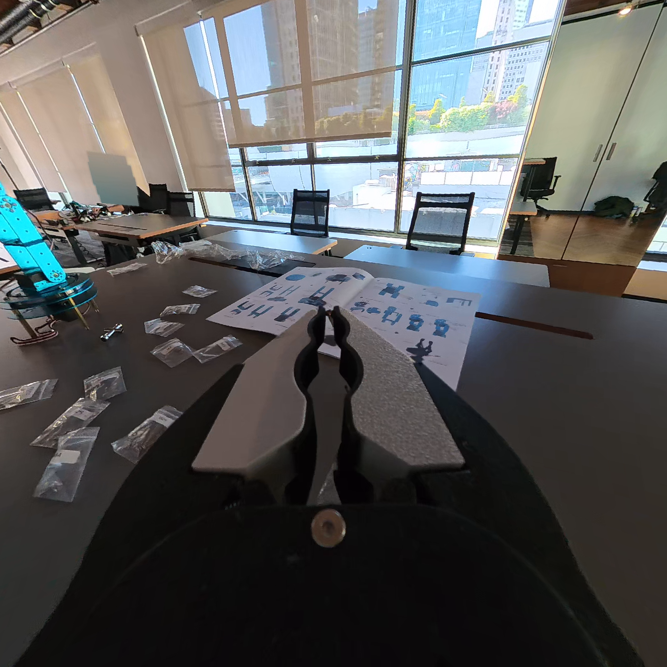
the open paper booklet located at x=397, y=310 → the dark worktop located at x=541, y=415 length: 0.8 feet
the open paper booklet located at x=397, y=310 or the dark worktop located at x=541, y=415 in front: the dark worktop
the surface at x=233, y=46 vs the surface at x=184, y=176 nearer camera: the surface at x=233, y=46
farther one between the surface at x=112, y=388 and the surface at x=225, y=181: the surface at x=225, y=181
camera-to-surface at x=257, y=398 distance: 0.3 feet
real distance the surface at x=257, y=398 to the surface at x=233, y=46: 16.4 feet
